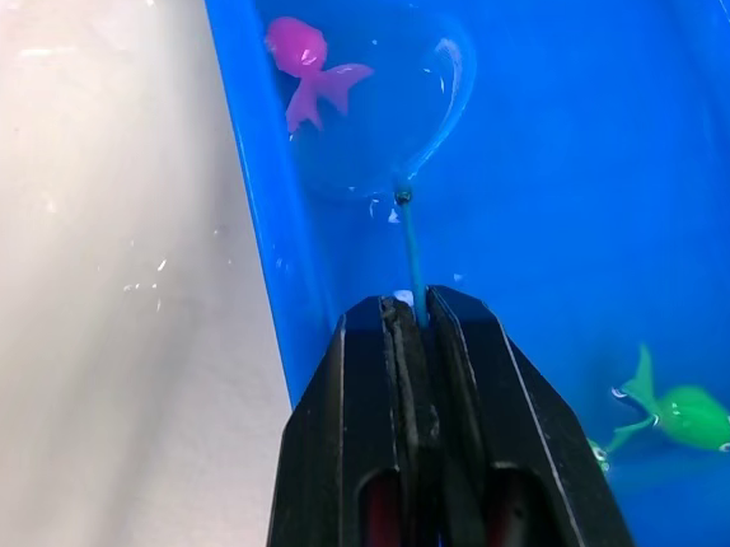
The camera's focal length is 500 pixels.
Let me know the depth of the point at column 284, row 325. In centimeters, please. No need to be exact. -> Approximately 9 cm.
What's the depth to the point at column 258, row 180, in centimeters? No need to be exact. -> Approximately 10 cm.
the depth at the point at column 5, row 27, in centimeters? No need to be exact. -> Approximately 20 cm.
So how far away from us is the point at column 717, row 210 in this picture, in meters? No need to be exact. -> Approximately 0.18 m.
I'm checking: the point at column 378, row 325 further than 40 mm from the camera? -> Yes.
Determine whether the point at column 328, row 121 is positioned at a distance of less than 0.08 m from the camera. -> No.
